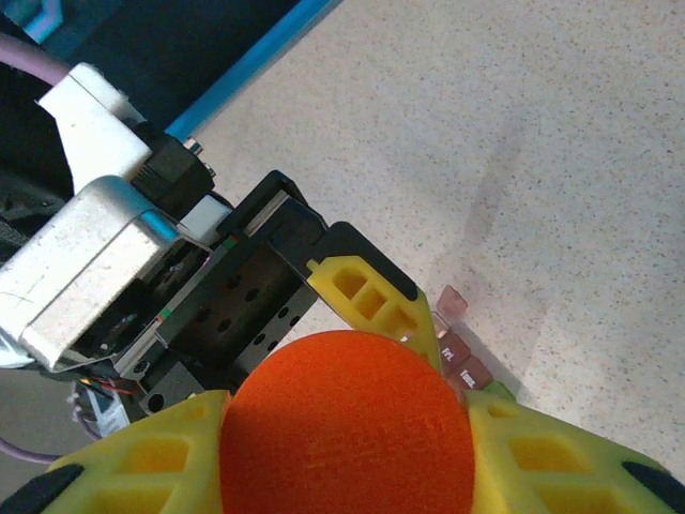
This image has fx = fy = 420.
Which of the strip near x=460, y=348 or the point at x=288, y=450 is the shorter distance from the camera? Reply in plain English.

Of the point at x=288, y=450 and the strip near x=460, y=348, the one nearer the lens is the point at x=288, y=450.

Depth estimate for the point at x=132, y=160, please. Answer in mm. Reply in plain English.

The distance between the lens and the point at x=132, y=160 is 104 millimetres.

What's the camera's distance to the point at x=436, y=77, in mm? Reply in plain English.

In this image, the depth of the point at x=436, y=77 is roughly 538 millimetres.

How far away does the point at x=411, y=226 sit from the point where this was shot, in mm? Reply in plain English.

In camera coordinates, the point at x=411, y=226 has a depth of 478 millimetres.

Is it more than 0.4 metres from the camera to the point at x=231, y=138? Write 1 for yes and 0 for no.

1

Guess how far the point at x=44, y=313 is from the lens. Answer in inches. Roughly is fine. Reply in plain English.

The point at x=44, y=313 sits 4 inches from the camera.

